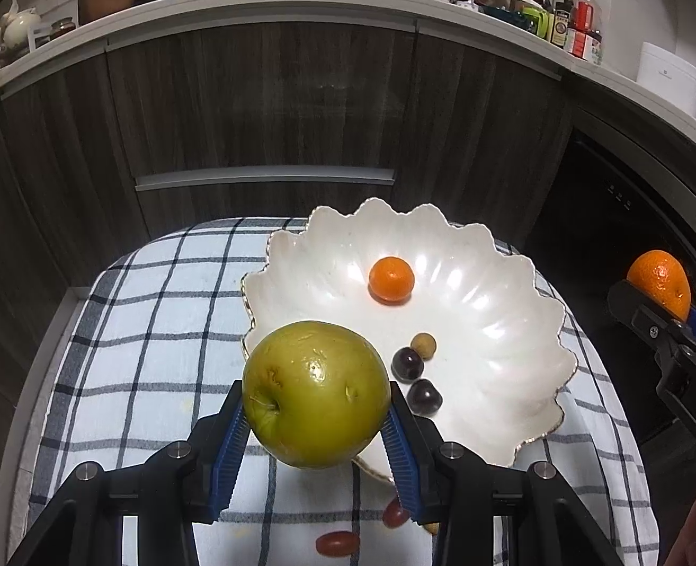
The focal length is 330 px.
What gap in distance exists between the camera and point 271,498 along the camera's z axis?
187 millimetres

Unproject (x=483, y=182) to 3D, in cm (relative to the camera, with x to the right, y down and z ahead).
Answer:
(32.8, -24.4, 70.9)

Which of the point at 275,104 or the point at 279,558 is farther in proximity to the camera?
the point at 275,104

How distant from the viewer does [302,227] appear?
411 millimetres

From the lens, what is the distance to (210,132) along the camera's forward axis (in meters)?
0.56

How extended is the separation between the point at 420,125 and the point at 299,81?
256 mm

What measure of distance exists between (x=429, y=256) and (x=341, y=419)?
295 millimetres

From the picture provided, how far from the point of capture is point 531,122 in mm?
595

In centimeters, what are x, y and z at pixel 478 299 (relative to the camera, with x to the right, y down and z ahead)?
(13.9, 1.6, 32.5)

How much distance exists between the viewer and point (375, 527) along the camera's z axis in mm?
181

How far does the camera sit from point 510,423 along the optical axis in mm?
217

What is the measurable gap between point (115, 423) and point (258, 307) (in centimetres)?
16.0

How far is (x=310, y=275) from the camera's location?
31.1 centimetres

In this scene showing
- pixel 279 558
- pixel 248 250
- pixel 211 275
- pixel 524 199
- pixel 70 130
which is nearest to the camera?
pixel 279 558

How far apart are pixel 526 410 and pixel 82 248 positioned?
3.319 ft

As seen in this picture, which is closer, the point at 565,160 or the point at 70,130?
the point at 70,130

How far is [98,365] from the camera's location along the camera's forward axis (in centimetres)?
23.0

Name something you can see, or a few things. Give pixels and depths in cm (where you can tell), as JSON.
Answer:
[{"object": "blue-checked white cloth", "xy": [159, 348], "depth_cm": 25.7}, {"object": "small mandarin", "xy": [391, 280], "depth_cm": 30.6}, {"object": "green apple", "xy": [315, 393], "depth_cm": 7.9}, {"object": "orange", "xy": [661, 280]}, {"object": "small tan fruit", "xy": [424, 344], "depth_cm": 26.9}, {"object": "white scalloped bowl", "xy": [493, 316], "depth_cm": 31.0}]
